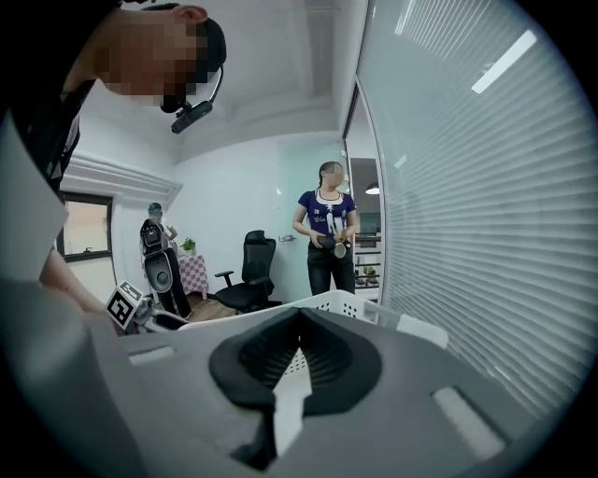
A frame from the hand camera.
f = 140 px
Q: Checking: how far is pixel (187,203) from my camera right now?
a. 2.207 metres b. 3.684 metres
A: a
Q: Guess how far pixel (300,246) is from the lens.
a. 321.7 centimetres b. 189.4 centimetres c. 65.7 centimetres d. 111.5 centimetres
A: b
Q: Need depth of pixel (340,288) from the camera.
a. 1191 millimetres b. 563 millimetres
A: a
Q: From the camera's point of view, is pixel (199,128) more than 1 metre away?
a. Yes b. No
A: a
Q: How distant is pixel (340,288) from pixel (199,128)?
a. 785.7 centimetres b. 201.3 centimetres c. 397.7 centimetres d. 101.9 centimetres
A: c
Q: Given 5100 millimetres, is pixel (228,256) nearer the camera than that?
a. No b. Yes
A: b
